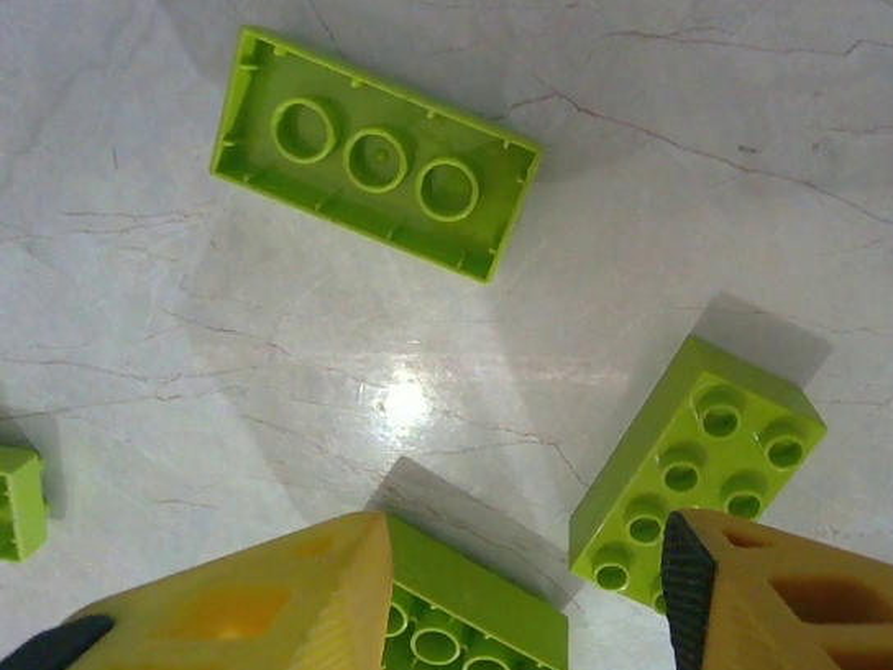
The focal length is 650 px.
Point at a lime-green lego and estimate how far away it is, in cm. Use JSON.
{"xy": [340, 143], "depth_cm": 13.6}
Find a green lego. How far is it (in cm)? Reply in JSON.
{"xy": [468, 633], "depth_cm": 17.1}
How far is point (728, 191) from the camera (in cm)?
14.1
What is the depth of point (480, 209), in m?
0.138
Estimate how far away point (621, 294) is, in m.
0.152
